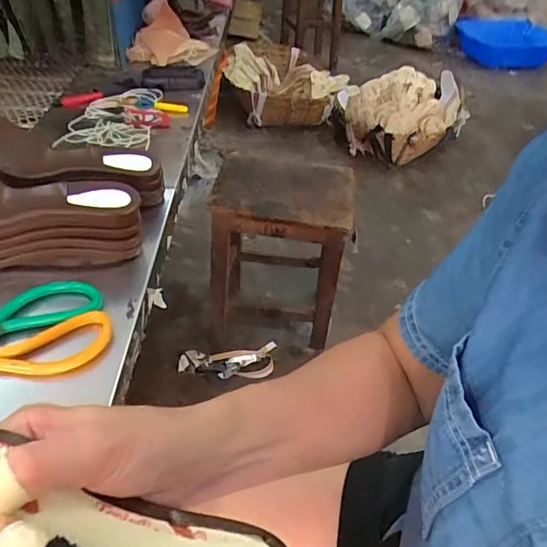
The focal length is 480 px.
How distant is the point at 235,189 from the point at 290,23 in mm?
1802

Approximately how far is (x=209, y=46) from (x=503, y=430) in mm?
957

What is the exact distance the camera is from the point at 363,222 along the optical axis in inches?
62.87

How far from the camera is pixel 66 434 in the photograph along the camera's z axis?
0.647ft

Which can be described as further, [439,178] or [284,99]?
[284,99]

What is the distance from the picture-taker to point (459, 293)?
0.995 ft

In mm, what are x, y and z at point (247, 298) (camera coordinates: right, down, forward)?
(-75, 72, 1408)

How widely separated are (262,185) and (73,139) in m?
0.49

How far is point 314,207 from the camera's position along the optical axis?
107.0 cm

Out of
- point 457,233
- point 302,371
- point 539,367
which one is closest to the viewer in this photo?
point 539,367

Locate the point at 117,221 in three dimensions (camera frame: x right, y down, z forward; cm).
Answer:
(-15.4, -5.1, 47.8)

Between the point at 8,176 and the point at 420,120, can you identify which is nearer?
the point at 8,176

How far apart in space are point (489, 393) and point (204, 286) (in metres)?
1.35

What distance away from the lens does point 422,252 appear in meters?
1.69

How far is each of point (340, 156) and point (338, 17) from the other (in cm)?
98.4

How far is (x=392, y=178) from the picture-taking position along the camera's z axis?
186.9cm

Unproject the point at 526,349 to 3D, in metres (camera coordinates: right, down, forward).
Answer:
(0.118, 0.035, 0.226)

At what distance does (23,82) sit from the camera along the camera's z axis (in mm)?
869

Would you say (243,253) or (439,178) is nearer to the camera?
(243,253)

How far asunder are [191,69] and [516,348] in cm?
76.8

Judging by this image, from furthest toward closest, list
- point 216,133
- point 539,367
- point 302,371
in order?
point 216,133 → point 302,371 → point 539,367

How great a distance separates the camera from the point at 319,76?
2.16 meters

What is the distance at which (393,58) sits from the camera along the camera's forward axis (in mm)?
2643
